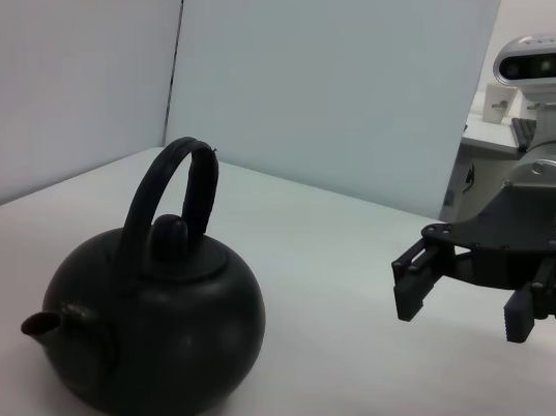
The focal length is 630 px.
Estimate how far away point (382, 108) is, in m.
0.802
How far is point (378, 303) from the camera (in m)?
0.552
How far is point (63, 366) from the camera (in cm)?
31.0
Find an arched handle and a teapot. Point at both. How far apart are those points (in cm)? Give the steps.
Arched handle: pixel (202, 182), depth ≈ 40.3 cm
Teapot: pixel (149, 327), depth ≈ 33.4 cm
Offset across the image ≈ 7.8 cm
Depth offset = 40.3 - 33.4 = 6.9 cm
Straight-line distance = √(offset across the image² + depth offset²) = √(7.8² + 6.9²) = 10.4 cm
